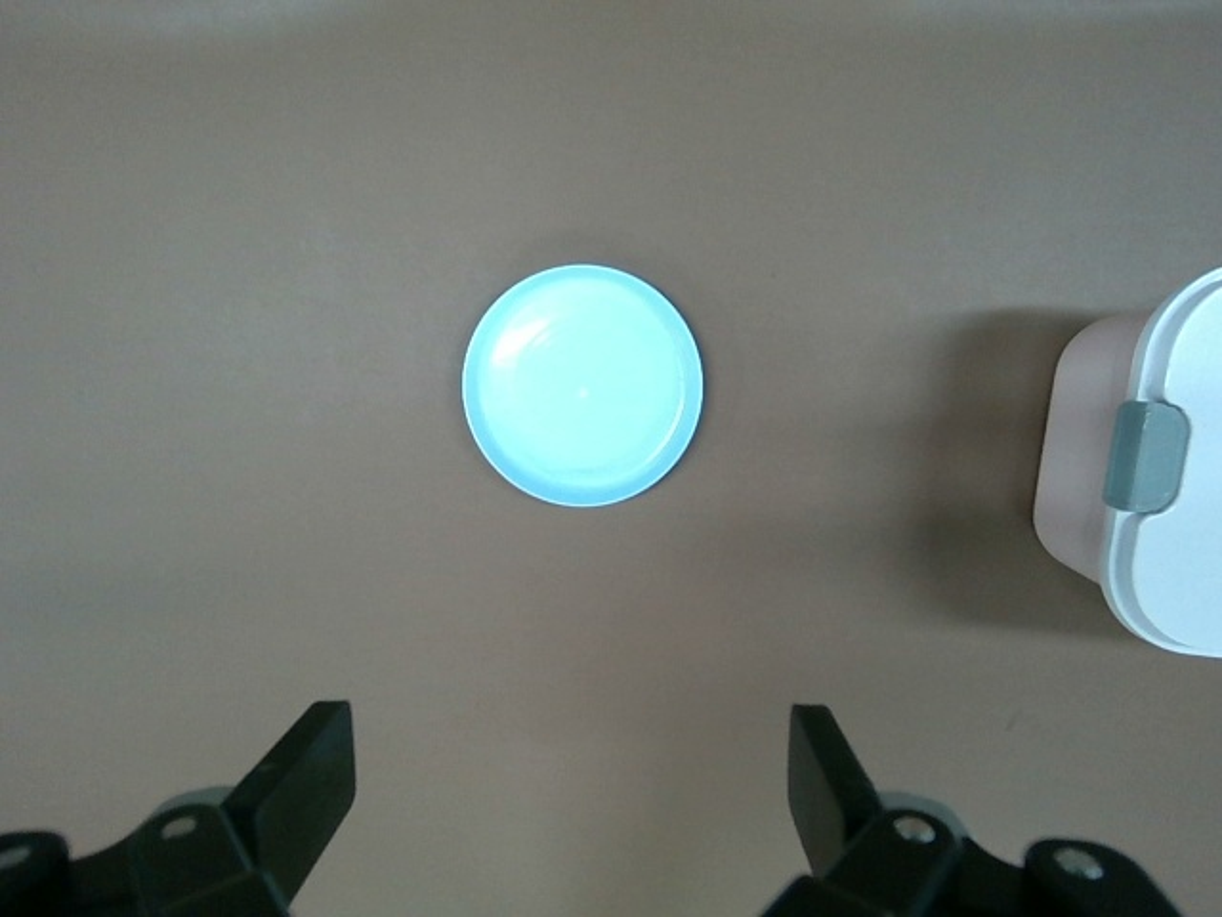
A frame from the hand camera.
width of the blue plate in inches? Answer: 7.3
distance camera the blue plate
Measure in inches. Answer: 23.0
